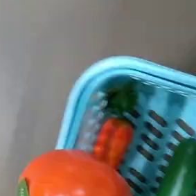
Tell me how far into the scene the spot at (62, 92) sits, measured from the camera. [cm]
39.5 cm

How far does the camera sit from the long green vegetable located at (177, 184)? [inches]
13.5 in

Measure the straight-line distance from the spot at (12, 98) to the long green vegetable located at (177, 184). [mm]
267 mm

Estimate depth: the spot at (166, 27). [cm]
36.7 cm

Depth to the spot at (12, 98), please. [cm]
40.5 cm

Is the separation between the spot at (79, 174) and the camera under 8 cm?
No

